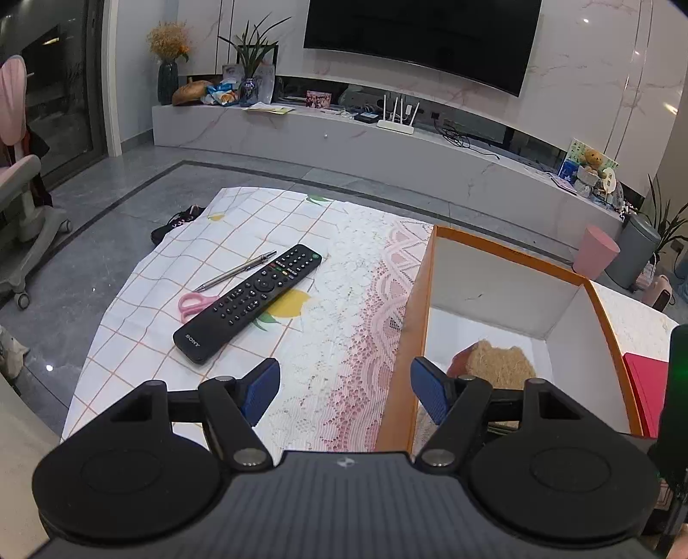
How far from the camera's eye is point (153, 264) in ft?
1.252

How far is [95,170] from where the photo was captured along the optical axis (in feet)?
4.762

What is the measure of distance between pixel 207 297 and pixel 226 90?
176.9cm

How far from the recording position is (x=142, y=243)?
1025 mm

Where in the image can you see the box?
[419, 293]

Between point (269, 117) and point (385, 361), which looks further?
point (269, 117)

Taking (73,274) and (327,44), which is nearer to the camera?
(73,274)

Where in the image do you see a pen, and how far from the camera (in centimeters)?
(240, 269), 38.9 centimeters

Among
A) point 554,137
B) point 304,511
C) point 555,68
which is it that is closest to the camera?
point 304,511

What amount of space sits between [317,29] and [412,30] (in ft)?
1.629

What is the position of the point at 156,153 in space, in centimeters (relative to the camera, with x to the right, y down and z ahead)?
(-122.8, -86.5, 167.6)

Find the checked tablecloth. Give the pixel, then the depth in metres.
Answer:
[142, 301], 0.332 metres

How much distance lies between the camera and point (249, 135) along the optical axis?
5.266 feet

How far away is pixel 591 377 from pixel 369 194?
1.381 meters

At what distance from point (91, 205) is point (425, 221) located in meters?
1.627

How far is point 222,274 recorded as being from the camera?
37.5 centimetres

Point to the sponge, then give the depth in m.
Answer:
(501, 361), 0.191 m

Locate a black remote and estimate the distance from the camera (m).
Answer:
(250, 301), 0.339 m

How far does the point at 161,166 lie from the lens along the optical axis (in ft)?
4.996

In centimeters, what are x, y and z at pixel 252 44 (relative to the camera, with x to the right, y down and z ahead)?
(-54.8, -141.7, 141.7)

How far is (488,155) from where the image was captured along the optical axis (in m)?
1.439

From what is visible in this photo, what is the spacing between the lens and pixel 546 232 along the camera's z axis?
151.8 cm
